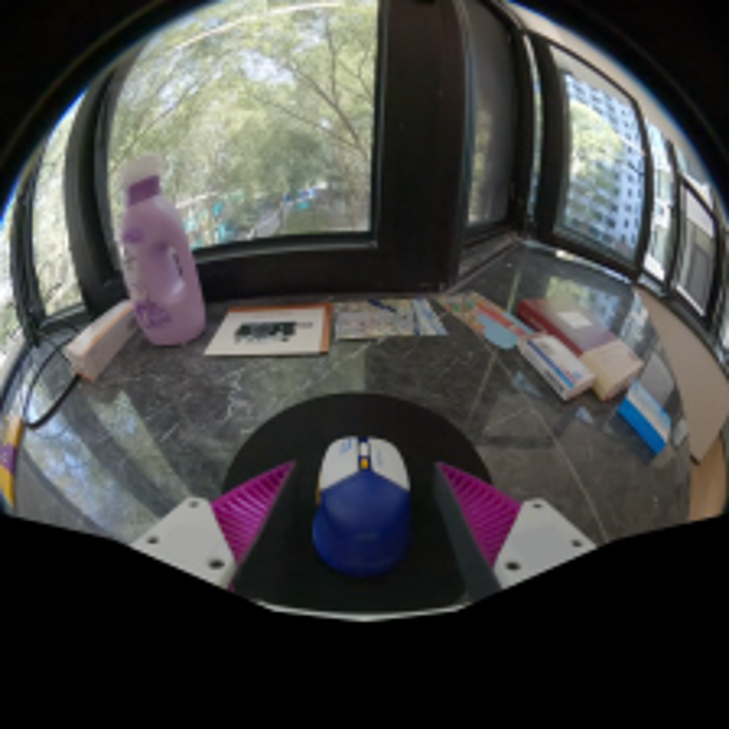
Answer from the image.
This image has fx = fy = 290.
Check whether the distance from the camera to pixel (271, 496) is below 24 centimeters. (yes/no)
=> yes
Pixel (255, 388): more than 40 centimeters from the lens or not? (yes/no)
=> no
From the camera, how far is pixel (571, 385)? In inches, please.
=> 10.5 inches
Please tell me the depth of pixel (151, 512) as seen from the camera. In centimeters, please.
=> 15.9 centimeters
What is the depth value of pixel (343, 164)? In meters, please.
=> 0.351 meters
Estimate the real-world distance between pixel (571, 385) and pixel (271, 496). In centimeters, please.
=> 32.3 centimeters
